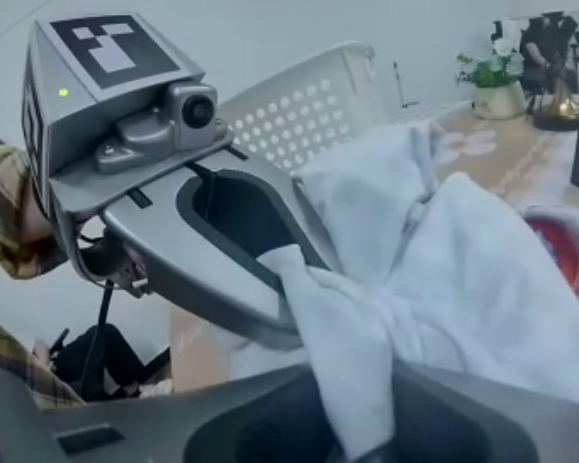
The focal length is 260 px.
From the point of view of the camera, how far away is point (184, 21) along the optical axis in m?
1.211

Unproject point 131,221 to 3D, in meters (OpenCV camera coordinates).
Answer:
(-0.064, -0.004, 0.103)

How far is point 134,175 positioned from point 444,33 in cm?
297.1

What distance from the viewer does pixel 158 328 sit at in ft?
5.164

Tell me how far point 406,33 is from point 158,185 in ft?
8.145

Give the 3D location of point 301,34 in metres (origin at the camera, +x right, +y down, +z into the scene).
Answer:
(0.003, -1.262, 1.446)

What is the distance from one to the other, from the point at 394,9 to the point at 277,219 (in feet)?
8.060

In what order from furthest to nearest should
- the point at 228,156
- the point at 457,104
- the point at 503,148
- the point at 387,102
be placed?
the point at 387,102
the point at 457,104
the point at 503,148
the point at 228,156

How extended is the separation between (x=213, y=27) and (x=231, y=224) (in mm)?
1656

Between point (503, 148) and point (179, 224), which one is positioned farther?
point (503, 148)

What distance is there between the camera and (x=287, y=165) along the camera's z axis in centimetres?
30.3

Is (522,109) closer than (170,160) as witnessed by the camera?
No

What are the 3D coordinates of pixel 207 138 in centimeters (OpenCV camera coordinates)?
(-4.6, -5.0, 14.0)

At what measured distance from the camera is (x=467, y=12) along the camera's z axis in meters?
1.846

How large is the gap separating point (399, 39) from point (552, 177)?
2.182 m

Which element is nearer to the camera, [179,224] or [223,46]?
[179,224]

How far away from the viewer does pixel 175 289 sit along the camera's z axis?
0.347 ft

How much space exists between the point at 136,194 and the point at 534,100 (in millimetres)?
633

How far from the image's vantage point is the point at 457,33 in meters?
1.867

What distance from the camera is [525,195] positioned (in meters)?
0.213

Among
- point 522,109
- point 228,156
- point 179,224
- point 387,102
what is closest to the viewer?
point 179,224

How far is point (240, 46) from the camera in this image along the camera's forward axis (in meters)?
1.356

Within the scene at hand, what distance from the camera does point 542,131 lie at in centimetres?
29.7
